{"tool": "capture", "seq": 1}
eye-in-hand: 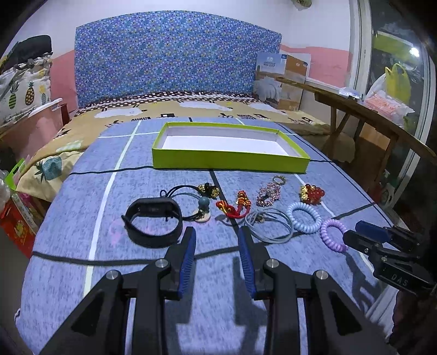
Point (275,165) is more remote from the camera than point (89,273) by 165 millimetres.
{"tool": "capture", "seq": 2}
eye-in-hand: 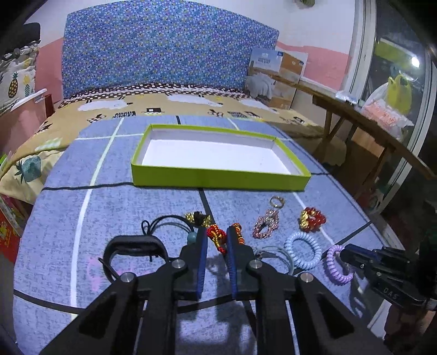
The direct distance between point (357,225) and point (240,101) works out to 1160 millimetres.
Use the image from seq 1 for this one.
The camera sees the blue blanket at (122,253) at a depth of 136 millimetres.
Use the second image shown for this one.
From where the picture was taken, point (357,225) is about 228 millimetres away.
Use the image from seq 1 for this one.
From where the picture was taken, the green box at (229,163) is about 261 millimetres away.
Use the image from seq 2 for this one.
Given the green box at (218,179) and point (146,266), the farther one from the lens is the green box at (218,179).
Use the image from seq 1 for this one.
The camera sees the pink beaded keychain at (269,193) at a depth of 224 millimetres.
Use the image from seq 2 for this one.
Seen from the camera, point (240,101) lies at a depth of 1138 millimetres.
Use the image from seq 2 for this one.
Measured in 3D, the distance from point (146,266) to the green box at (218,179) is 139 millimetres.
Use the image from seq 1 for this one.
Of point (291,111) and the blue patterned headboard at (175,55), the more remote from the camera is point (291,111).
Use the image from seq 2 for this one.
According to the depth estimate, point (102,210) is 166 millimetres from the camera.
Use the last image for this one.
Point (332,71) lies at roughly 889 millimetres from the camera.
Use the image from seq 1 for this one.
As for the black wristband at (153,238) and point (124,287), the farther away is the black wristband at (153,238).
